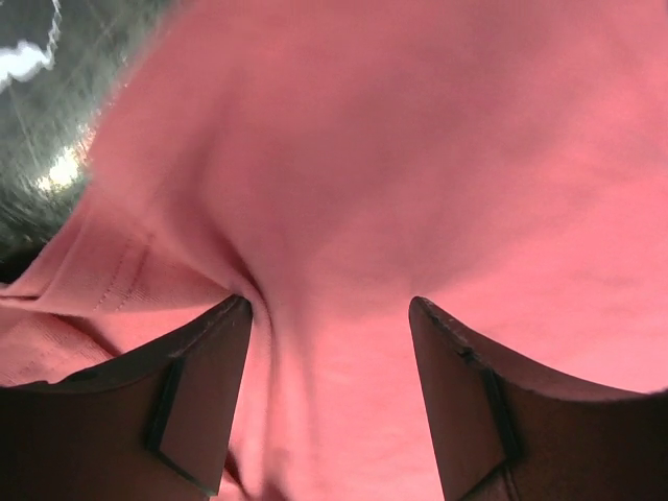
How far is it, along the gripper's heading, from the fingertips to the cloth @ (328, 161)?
About 2.7 cm
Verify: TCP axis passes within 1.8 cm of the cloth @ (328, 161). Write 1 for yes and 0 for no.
0
